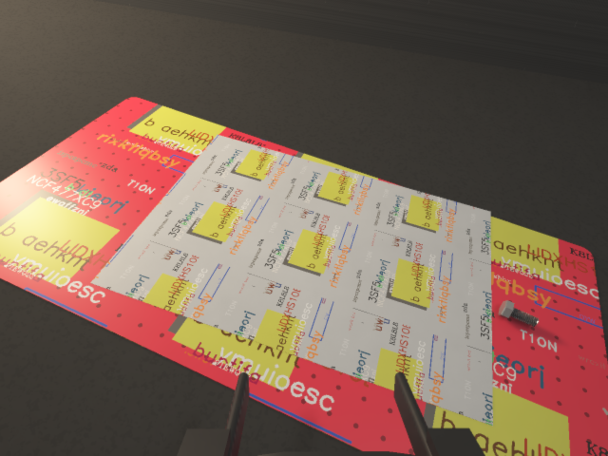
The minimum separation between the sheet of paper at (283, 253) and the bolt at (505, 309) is 0.5 cm.
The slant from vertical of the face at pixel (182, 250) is 90°.
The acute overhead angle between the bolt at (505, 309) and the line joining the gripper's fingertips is 28°.
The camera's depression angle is 47°.
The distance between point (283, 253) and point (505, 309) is 17.9 cm.
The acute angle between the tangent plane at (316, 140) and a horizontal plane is 0°.
